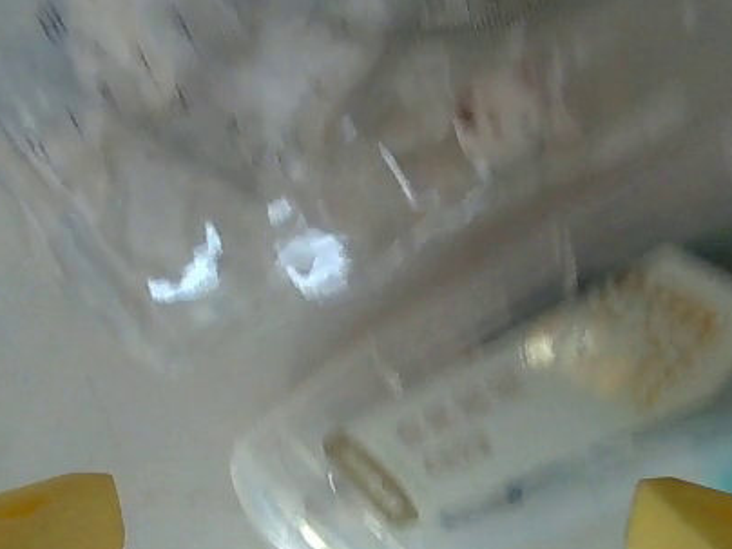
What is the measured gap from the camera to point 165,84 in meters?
0.12

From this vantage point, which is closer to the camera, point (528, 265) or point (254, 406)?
point (528, 265)

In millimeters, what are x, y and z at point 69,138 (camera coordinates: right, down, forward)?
(-56, -26, 133)

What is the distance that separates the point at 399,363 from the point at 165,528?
0.309 ft

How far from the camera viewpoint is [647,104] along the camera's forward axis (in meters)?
0.10

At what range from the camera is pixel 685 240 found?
4.18 inches

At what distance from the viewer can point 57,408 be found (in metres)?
0.17

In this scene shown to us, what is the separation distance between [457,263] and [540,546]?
65mm

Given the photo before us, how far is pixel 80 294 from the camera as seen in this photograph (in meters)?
0.15

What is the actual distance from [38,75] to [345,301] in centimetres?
7.0

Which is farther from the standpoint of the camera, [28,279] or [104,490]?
[28,279]

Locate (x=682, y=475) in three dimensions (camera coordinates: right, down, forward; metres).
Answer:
(0.055, 0.035, 0.123)

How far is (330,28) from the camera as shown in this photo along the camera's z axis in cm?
10.8

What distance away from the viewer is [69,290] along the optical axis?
15.2 centimetres

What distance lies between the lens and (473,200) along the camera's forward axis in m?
0.11
